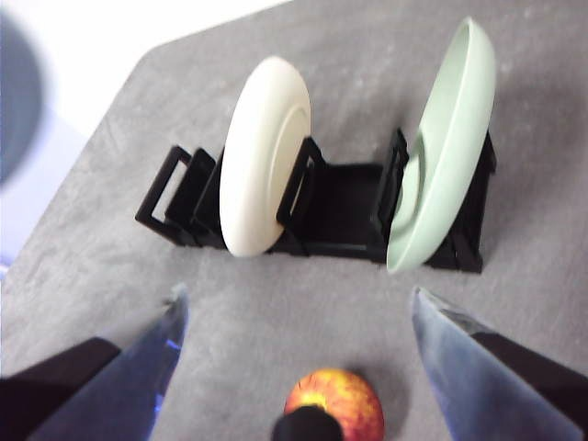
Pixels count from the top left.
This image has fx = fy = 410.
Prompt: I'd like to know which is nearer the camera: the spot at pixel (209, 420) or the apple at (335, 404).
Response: The apple at (335, 404)

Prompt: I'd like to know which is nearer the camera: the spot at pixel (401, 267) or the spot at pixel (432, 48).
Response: The spot at pixel (401, 267)

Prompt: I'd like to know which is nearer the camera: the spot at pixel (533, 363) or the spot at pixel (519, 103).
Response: The spot at pixel (533, 363)

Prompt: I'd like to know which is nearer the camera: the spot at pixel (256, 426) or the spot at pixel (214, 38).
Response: The spot at pixel (256, 426)

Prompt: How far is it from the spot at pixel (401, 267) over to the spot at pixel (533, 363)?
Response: 206 mm

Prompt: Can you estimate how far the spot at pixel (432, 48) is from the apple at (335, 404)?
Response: 437 mm

